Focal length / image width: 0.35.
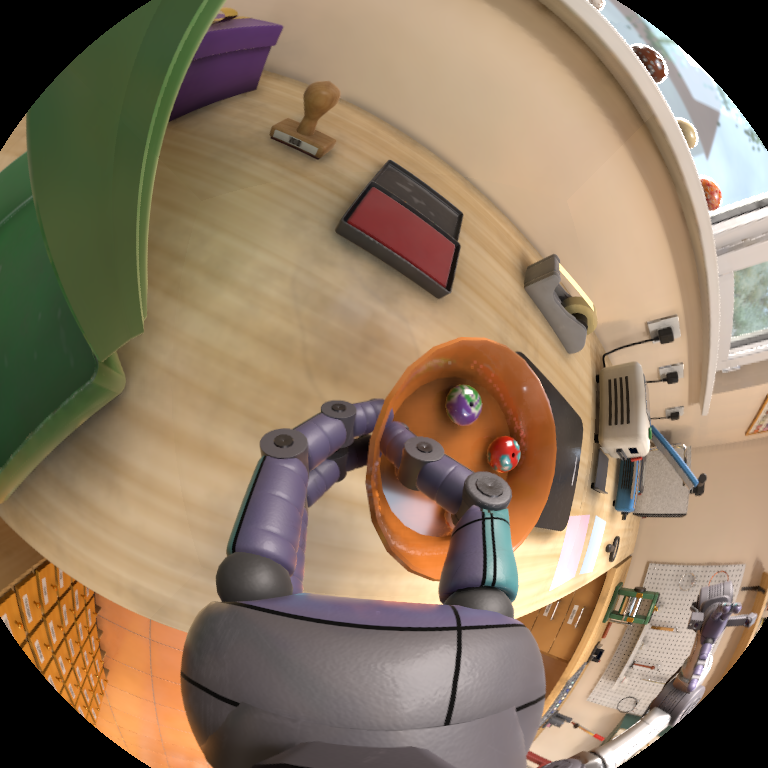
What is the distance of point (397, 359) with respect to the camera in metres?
0.20

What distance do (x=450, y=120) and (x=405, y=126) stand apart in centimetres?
6.6

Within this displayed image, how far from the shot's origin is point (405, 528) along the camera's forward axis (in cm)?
10.0

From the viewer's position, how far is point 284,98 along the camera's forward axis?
18.1 centimetres

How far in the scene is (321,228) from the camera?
0.601 feet

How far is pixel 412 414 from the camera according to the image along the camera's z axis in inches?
4.29

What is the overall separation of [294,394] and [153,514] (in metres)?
0.12

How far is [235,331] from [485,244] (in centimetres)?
30.2

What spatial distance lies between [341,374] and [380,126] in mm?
351

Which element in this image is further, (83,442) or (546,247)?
(546,247)

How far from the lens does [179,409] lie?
0.398 feet

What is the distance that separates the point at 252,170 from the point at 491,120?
30.8 centimetres

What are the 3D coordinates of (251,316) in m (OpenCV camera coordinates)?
(-0.082, -0.042, 0.150)

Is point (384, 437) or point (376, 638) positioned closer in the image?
point (376, 638)

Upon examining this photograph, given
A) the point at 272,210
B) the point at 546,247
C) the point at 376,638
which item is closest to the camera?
the point at 376,638

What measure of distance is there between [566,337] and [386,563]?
0.39 m

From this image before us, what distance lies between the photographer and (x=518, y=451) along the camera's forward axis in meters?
0.11

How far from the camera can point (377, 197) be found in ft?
0.65

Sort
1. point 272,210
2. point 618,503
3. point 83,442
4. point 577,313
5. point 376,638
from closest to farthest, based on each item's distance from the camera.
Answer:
1. point 376,638
2. point 83,442
3. point 272,210
4. point 577,313
5. point 618,503

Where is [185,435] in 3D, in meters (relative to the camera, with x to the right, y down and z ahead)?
(-0.111, 0.029, 0.121)

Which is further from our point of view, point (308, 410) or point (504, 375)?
point (308, 410)

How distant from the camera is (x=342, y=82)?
20.2cm

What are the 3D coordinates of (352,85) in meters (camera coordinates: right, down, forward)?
(-0.043, -0.411, 0.206)
